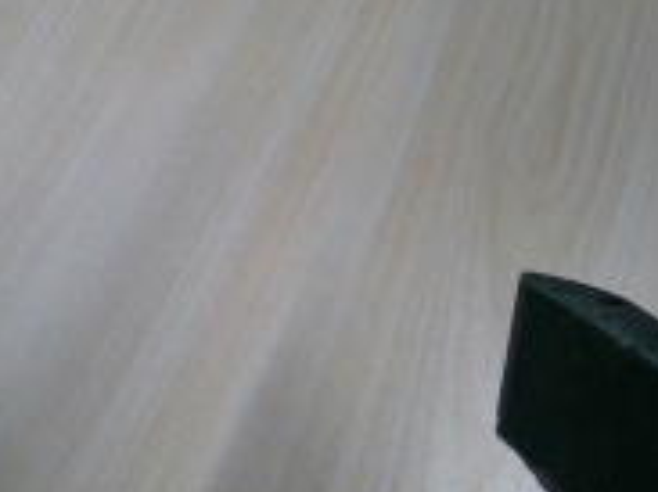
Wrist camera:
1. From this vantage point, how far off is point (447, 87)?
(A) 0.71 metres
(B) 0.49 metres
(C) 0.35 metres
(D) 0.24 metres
D
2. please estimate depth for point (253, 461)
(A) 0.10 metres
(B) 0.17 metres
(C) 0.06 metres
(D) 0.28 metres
B
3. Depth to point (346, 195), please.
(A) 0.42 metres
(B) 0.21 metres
B
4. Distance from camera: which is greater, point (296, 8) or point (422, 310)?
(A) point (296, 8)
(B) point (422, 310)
A
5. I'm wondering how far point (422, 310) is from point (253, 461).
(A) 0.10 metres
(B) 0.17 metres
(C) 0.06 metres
C
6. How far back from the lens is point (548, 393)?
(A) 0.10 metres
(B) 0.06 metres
A
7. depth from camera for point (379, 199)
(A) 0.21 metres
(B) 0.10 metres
A
